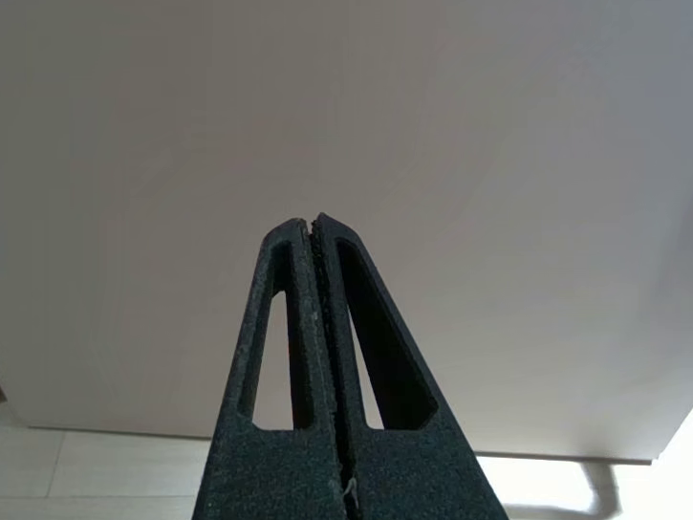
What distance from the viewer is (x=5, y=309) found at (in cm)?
72.6

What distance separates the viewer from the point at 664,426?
0.878m

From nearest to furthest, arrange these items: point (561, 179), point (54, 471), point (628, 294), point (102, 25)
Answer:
point (102, 25) → point (561, 179) → point (628, 294) → point (54, 471)

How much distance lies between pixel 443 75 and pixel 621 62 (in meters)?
0.142

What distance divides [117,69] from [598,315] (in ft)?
1.887

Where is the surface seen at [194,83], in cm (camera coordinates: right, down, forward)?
(-13.6, -15.8, 54.3)

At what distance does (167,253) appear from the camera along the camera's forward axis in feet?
2.201

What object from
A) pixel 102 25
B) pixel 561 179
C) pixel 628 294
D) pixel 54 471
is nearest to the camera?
pixel 102 25

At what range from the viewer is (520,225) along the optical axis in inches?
25.79

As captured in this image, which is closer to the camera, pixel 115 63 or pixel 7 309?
pixel 115 63

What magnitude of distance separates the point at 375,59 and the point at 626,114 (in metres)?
0.225

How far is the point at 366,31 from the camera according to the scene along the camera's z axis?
520mm

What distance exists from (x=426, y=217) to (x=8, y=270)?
0.484m

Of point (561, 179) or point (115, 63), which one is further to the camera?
point (561, 179)

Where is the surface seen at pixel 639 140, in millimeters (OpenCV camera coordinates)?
(257, -106, 596)

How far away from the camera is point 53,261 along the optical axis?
67.5 cm

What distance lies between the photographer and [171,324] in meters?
0.744

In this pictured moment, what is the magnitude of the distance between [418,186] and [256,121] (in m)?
0.169

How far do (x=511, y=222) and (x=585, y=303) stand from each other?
15.0cm

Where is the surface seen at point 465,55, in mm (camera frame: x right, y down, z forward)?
(97, -170, 539)

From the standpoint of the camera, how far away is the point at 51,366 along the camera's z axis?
79.8cm

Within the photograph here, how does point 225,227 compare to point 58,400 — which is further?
point 58,400

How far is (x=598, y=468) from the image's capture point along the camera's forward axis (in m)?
0.926
